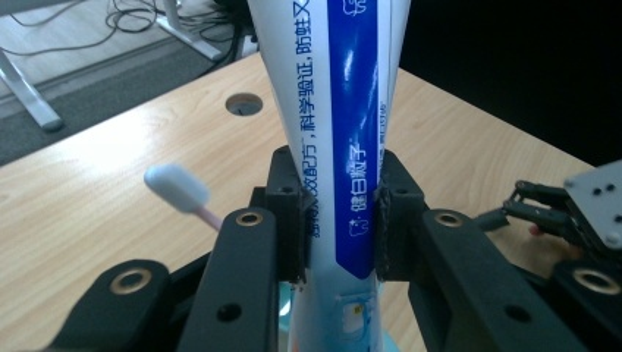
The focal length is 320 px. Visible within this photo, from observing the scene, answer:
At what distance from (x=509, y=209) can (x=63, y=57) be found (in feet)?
5.84

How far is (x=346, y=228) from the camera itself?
88 millimetres

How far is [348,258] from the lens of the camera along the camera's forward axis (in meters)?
0.09

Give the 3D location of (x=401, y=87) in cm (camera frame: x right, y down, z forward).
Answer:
(13.7, -13.5, 48.3)

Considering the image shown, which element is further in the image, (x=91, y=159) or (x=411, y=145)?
(x=411, y=145)

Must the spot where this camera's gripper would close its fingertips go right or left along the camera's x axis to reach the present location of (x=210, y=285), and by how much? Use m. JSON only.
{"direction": "left", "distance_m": 0.028}

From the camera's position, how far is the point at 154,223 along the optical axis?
0.974 ft

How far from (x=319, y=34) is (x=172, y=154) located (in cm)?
31.8

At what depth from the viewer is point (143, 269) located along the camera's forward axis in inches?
2.49

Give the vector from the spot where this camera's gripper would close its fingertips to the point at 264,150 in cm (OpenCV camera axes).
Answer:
(-6.4, -3.2, 26.0)

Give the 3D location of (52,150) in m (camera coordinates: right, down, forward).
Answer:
(-0.277, -0.028, 0.338)

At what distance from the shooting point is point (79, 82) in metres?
1.31

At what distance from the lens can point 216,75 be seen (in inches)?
17.85

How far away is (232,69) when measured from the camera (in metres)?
0.47

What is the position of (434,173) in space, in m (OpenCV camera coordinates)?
(0.147, -0.003, 0.377)

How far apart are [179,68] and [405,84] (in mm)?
1268

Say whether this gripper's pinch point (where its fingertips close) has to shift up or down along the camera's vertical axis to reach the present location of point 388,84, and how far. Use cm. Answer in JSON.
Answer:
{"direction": "up", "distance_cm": 2.6}

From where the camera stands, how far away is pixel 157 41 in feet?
5.14

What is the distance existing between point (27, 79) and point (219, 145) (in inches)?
55.35

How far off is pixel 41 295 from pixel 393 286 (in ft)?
0.94

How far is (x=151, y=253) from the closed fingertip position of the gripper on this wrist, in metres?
0.23

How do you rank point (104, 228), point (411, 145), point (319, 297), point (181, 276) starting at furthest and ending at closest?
point (411, 145) > point (104, 228) > point (319, 297) > point (181, 276)

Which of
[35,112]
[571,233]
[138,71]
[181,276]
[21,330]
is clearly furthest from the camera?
[138,71]

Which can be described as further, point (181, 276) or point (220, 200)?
point (220, 200)

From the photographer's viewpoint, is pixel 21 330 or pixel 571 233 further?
pixel 571 233

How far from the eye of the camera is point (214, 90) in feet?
1.42

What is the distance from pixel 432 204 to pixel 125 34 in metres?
1.78
